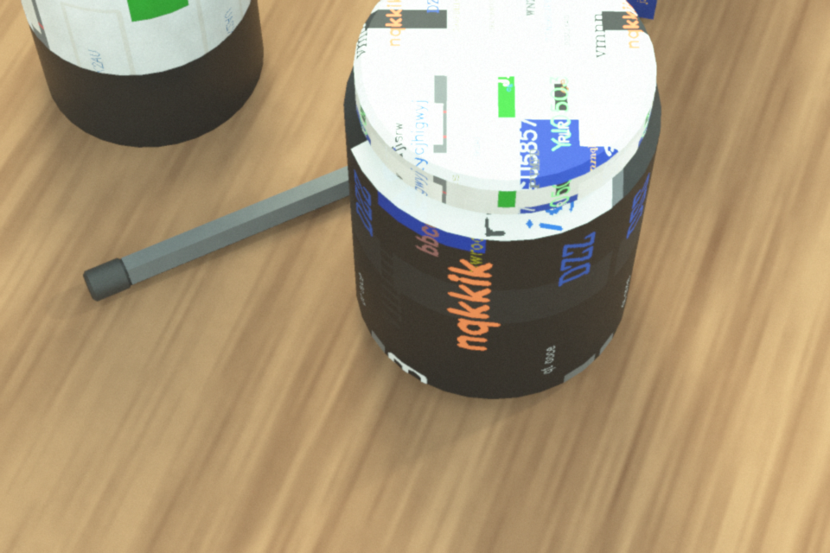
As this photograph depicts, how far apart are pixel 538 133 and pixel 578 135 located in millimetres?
10

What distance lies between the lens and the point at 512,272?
1.514 ft

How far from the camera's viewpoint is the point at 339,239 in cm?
56.2

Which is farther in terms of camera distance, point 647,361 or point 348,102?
point 647,361

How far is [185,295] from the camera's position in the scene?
0.552 meters

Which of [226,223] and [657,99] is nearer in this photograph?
[657,99]

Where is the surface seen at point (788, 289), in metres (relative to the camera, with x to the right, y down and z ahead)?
(0.119, 0.004, 0.552)

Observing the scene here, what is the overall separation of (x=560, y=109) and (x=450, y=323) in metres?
0.078

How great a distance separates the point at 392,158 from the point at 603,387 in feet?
0.420

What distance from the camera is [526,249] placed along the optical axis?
0.452 m

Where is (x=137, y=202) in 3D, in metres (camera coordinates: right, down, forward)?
(-0.092, -0.024, 0.570)

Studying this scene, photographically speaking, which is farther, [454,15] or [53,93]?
[53,93]

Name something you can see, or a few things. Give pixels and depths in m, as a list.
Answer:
- pencil (215,235): 0.552 m

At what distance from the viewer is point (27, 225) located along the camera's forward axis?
566 mm

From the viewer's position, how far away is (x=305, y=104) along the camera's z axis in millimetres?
590

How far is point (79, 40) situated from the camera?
1.758 feet

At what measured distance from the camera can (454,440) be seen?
0.525 metres

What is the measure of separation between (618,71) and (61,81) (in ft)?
0.672
